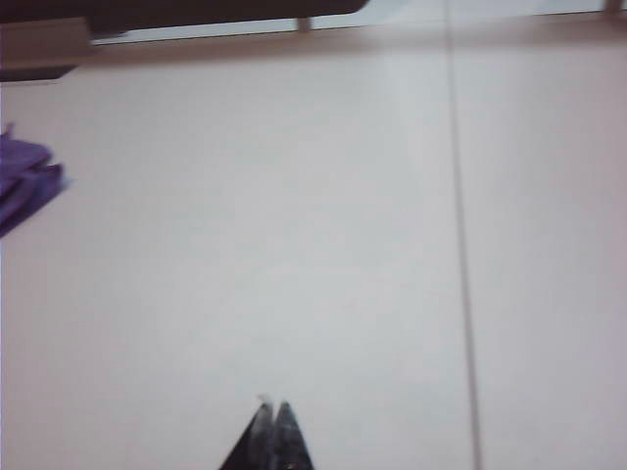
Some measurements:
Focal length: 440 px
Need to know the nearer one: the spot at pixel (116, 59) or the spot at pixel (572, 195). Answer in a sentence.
The spot at pixel (572, 195) is closer.
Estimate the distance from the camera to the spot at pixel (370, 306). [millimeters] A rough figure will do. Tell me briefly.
Looks like 250 mm.
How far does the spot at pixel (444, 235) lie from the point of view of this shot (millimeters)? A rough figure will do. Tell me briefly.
288 mm.
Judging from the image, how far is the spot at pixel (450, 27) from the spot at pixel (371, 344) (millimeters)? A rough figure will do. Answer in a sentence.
That's roughly 506 mm.
